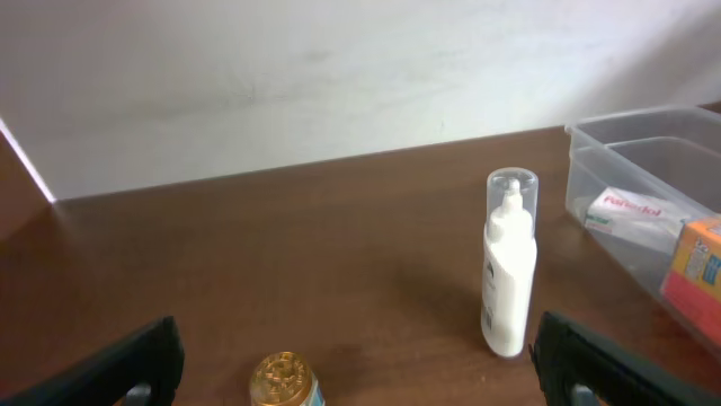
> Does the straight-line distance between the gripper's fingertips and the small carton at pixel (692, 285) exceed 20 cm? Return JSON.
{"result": true}
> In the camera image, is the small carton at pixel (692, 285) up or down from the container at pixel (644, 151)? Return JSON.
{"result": "down"}
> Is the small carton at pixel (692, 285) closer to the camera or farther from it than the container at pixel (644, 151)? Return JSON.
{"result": "closer"}
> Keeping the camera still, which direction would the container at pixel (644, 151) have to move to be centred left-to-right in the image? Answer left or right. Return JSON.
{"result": "left"}
